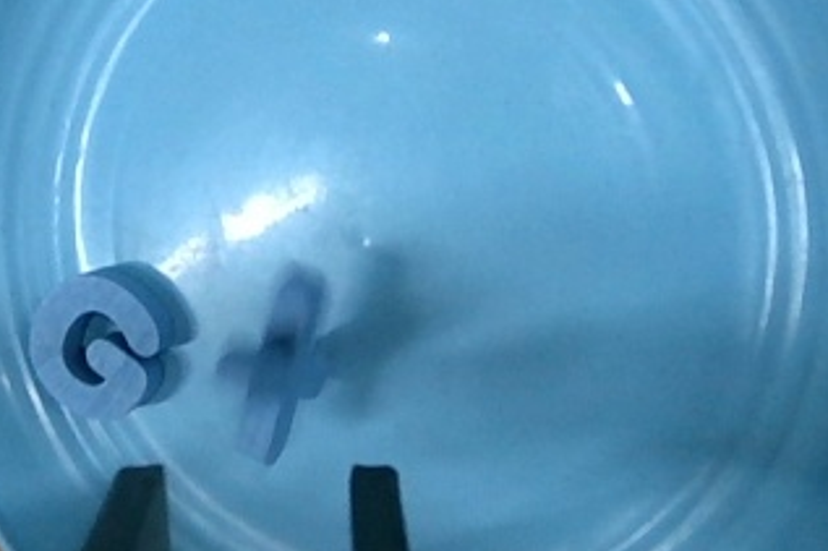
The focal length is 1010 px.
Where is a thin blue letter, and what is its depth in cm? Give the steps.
Location: (280, 364)
Edge pixels: (238, 426), (325, 290)
Span in the image = √((325 - 238)² + (426 - 290)²) = 161 px
Actual span ≈ 3.3 cm
Distance from the camera = focal length · actual span / span in the image = 1010 · 3.3 / 161 = 20.7 cm
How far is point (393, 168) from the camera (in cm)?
20.2
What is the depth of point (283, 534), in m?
0.21
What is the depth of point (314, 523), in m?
0.21
